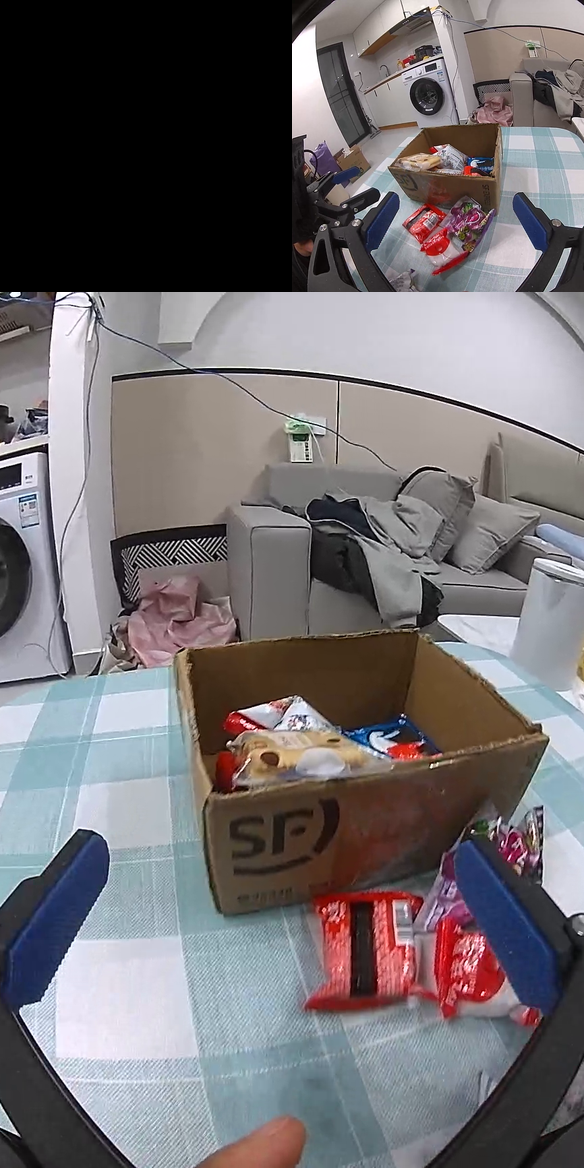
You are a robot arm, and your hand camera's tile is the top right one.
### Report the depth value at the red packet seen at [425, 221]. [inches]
9.8

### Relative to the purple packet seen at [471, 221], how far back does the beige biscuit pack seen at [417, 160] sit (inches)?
3.6

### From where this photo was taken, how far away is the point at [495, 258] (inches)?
6.4

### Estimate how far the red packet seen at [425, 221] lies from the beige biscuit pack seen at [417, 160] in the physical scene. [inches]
5.0

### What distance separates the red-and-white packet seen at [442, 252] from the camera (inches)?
7.2

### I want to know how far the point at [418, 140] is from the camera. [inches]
15.6

